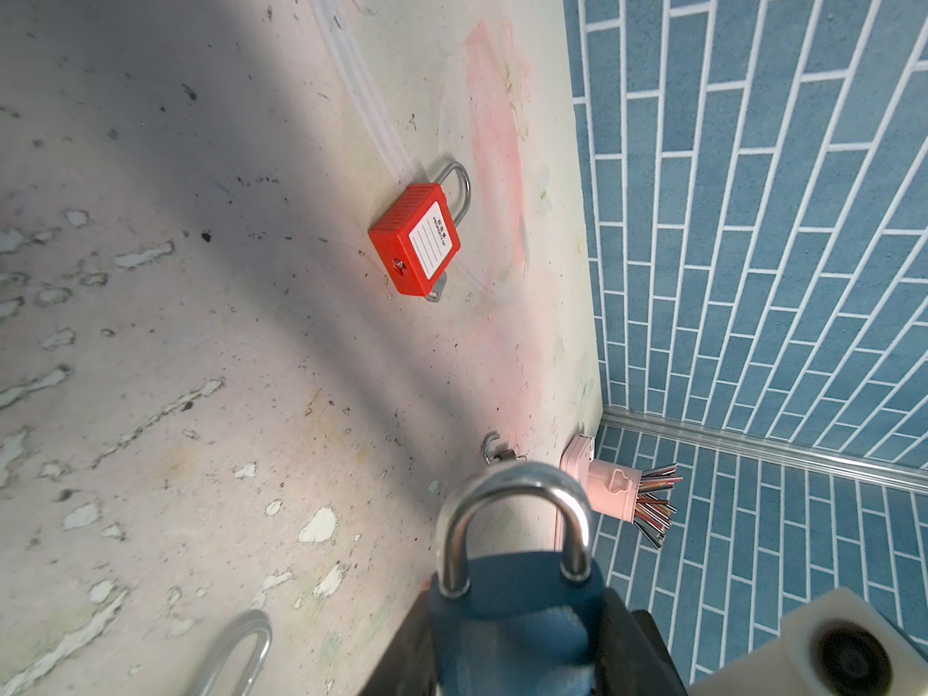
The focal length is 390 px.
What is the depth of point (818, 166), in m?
0.422
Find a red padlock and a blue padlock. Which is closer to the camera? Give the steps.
Red padlock: at (414, 235), depth ≈ 20.3 cm
Blue padlock: at (514, 607), depth ≈ 7.9 cm
Compare the depths: 7.9 < 20.3
Closer: blue padlock
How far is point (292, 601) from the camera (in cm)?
19.5
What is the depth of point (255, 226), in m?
0.151
